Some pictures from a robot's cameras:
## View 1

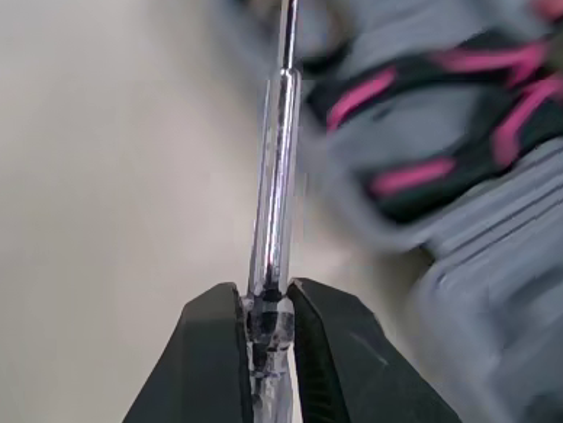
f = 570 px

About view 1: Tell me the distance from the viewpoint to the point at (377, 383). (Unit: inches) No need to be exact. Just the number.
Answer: 3
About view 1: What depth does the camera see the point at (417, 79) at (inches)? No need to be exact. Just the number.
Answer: 8
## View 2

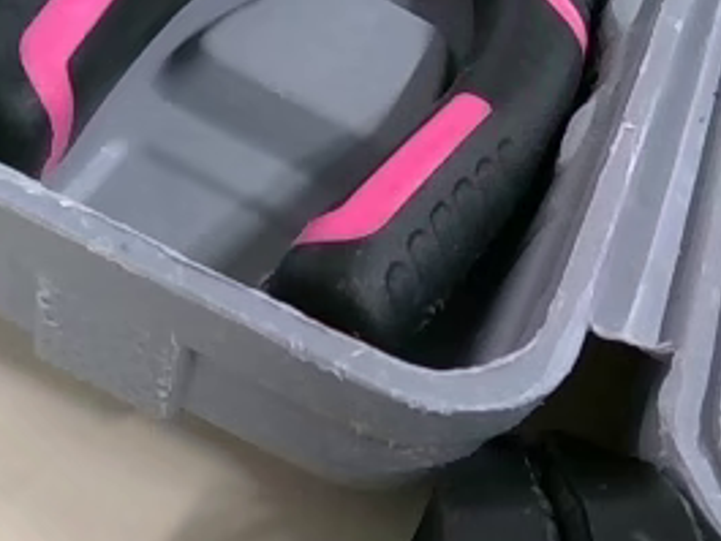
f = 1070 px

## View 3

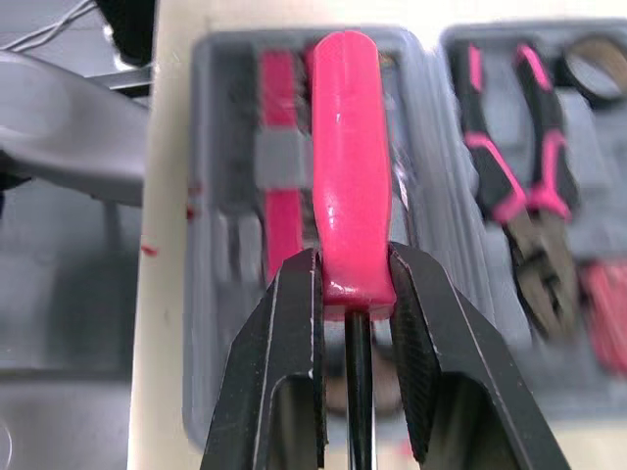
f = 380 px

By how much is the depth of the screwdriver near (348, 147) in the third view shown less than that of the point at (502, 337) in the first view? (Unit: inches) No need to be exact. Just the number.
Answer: 3
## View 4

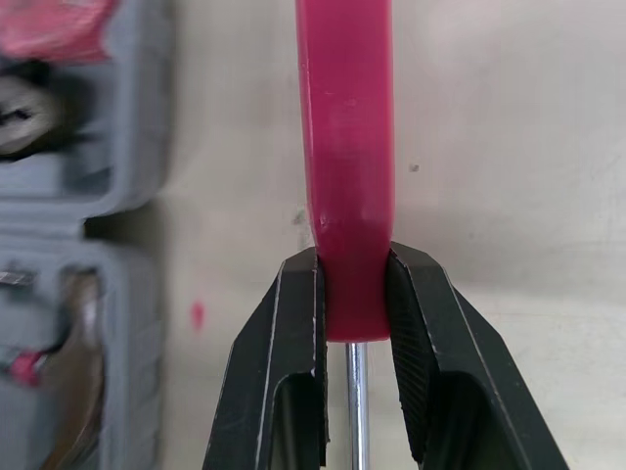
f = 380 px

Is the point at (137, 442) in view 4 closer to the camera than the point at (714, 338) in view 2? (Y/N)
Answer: N.
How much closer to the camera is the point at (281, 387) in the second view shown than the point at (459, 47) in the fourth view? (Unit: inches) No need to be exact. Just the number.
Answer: 1
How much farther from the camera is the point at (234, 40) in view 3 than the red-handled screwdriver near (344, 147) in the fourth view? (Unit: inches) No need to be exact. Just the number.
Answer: 4
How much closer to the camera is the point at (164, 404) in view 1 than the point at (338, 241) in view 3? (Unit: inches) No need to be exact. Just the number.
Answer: 1
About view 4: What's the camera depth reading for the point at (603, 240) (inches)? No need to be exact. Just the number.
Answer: 4
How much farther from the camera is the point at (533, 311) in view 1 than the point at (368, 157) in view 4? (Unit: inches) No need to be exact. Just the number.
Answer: 4
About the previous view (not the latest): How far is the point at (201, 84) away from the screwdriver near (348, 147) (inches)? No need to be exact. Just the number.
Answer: 5
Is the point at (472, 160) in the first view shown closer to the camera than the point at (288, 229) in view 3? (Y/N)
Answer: N.
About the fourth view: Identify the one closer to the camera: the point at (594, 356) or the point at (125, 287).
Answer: point at (594, 356)
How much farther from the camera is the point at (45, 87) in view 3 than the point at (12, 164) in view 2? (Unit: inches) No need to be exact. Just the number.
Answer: 8
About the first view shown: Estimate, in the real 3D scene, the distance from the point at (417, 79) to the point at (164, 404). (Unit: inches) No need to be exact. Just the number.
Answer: 7
